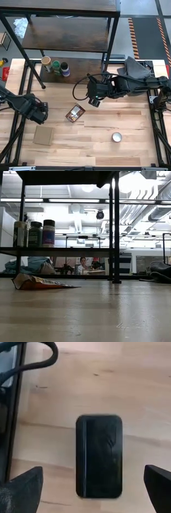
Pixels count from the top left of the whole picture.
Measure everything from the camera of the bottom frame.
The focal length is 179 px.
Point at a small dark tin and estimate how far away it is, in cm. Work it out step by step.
Position in the image: (99, 456)
Opposite edges: (99, 414), (99, 498)
Size in pixels = 498 - 414 = 84 px
Actual size ≈ 5.6 cm
Depth = focal length · actual size / size in pixels = 179 · 5.6 / 84 = 11.9 cm
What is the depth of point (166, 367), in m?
0.195
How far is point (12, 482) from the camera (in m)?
0.082
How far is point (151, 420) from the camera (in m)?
0.197
